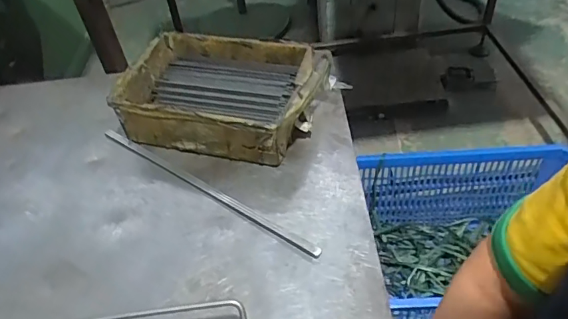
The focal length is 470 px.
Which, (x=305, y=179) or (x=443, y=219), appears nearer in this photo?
(x=305, y=179)

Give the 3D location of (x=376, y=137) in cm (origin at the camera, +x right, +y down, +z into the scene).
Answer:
(32.6, -7.9, 165.9)

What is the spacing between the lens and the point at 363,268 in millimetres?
503

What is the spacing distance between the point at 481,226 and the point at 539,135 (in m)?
0.611

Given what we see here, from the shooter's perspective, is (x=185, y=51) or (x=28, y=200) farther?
(x=185, y=51)

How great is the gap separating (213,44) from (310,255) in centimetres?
36.2

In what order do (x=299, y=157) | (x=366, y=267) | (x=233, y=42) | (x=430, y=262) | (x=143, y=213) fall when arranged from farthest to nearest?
1. (x=430, y=262)
2. (x=233, y=42)
3. (x=299, y=157)
4. (x=143, y=213)
5. (x=366, y=267)

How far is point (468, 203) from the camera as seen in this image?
4.328ft

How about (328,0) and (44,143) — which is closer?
(44,143)

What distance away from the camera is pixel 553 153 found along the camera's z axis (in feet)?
3.885

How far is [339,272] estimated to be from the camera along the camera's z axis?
1.641 ft

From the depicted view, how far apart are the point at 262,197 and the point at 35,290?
0.267 m

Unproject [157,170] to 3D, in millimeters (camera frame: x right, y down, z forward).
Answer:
(-165, 14, 613)

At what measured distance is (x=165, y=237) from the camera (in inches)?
21.36

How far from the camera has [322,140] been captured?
2.087ft

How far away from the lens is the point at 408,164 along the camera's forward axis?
3.942 ft

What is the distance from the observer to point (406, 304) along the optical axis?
888 mm

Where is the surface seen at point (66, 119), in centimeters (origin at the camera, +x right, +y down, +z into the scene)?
(-32.6, -6.0, 70.0)

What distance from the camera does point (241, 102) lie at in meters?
0.672

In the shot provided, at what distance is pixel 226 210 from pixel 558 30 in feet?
7.469

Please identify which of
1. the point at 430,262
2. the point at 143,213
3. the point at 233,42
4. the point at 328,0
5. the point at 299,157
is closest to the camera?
the point at 143,213

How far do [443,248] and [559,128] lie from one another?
832 millimetres

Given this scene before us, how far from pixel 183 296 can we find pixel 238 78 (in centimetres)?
34.0
